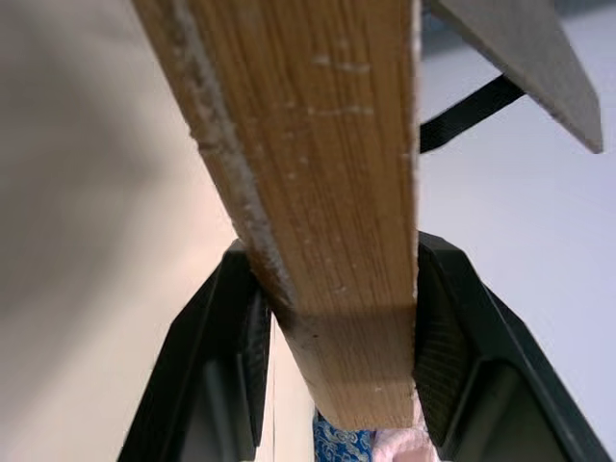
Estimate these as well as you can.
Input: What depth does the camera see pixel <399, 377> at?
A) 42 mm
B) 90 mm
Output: B
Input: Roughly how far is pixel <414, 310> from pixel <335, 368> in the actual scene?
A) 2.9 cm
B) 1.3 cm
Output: A
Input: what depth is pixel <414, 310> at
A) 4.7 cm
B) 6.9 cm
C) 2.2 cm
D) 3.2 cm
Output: B
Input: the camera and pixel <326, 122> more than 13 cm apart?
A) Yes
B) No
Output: B
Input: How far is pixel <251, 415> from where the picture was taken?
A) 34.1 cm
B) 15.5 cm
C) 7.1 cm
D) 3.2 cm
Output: C
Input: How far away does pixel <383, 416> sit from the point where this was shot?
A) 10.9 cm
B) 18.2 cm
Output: A
